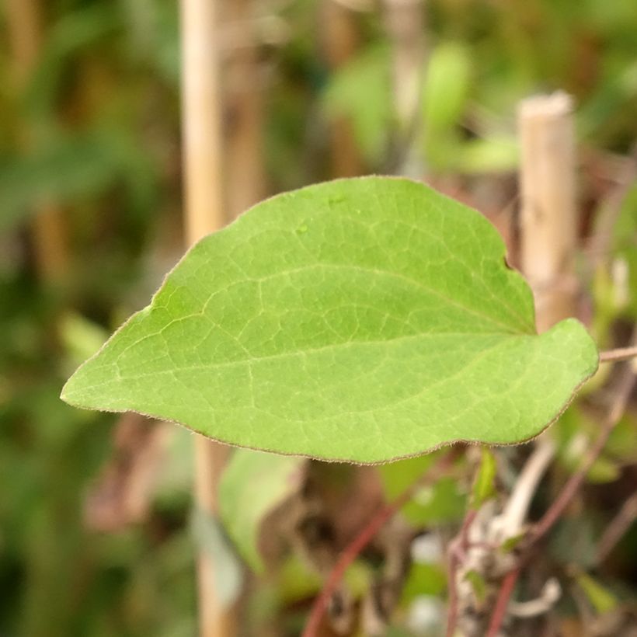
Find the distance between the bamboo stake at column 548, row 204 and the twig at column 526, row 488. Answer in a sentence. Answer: The real-world distance between the bamboo stake at column 548, row 204 and the twig at column 526, row 488 is approximately 4.9 centimetres.
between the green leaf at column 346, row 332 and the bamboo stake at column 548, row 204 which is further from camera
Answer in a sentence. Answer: For the green leaf at column 346, row 332 versus the bamboo stake at column 548, row 204, the deeper object is the bamboo stake.
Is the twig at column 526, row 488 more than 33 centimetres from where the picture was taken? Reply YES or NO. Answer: NO
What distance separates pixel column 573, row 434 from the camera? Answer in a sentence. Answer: Measured from the camera, pixel column 573, row 434 is 22.0 centimetres away.
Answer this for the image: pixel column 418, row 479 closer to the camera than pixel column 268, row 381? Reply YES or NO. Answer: NO
